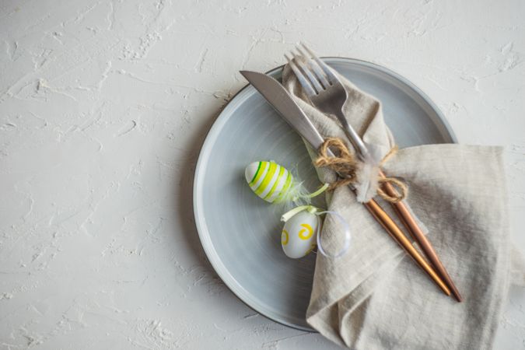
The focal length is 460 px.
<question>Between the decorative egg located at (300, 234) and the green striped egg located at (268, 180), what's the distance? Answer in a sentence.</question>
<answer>I get 4.5 centimeters.</answer>
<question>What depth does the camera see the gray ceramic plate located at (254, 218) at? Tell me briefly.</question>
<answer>About 36.5 centimeters from the camera.</answer>
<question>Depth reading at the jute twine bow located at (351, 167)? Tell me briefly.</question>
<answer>32.9 centimeters, roughly.</answer>
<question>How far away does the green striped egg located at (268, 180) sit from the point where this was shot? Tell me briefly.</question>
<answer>Somewhere near 33.3 centimeters.</answer>
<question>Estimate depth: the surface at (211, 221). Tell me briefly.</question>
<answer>Roughly 36.4 centimeters.</answer>
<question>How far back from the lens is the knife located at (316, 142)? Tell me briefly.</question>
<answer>Maybe 33.2 centimeters.</answer>
